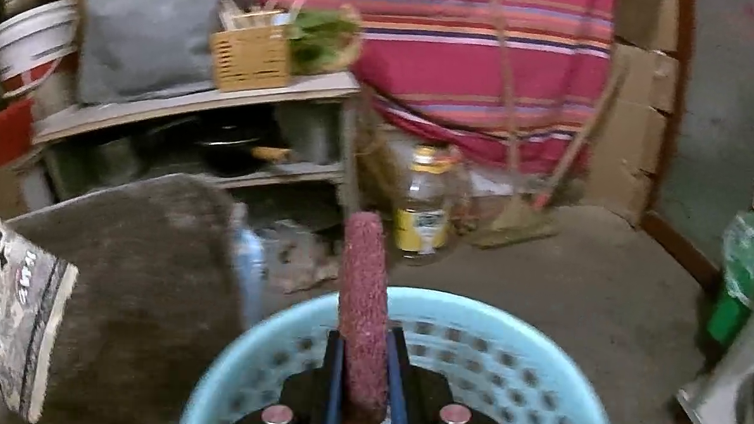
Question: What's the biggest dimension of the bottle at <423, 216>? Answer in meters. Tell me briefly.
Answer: Physically, the bottle at <423, 216> is about 0.338 m in length.

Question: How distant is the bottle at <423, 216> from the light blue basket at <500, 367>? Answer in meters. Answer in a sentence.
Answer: Measured point to point, the light blue basket at <500, 367> and the bottle at <423, 216> are 0.803 m apart.

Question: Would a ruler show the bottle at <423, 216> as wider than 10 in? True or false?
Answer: False.

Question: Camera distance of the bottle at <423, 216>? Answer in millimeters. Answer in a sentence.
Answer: The camera sees the bottle at <423, 216> at a depth of 1057 mm.

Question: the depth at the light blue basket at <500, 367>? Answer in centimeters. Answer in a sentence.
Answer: The camera is separated from the light blue basket at <500, 367> by 27.3 cm.

